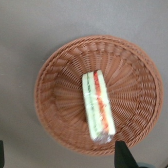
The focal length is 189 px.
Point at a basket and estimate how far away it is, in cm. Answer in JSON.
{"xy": [59, 109], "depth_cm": 49.1}
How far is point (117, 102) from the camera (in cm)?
47.4
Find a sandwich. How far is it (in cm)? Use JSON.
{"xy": [98, 106], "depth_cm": 40.0}
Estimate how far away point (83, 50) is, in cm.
43.7
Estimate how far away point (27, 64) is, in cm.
47.2
